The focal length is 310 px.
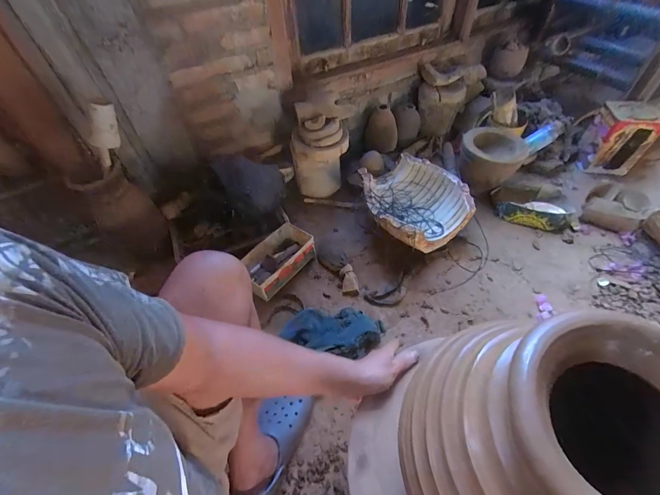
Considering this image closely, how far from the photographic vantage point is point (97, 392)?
8.37 inches

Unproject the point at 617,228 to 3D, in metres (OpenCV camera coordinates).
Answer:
(0.972, -0.064, 1.049)

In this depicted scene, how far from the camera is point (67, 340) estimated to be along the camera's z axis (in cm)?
20.9

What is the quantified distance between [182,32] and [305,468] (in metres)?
1.154

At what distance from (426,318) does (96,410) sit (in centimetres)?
81.5

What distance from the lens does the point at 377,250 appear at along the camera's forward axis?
3.562ft

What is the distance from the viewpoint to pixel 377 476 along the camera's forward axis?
46.2cm

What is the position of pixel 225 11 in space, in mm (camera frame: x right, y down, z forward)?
(-277, -627, 824)

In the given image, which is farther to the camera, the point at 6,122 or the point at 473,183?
the point at 473,183

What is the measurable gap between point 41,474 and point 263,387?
301 millimetres

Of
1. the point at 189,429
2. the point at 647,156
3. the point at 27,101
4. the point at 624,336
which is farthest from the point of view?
the point at 647,156

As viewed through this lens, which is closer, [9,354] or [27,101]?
[9,354]

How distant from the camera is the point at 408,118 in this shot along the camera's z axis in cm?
136.6

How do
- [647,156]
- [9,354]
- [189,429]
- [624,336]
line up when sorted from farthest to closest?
[647,156] > [189,429] > [624,336] > [9,354]

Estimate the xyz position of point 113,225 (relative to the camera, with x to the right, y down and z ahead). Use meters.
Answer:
(-0.713, -0.074, 1.023)

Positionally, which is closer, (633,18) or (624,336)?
(624,336)

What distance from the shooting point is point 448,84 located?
1.256 m

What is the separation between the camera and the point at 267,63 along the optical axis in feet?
3.176

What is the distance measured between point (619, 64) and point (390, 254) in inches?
48.49

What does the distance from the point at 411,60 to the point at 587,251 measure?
92.8cm

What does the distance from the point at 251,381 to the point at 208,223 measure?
2.606ft

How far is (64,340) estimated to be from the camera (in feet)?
0.680

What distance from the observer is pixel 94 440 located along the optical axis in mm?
198
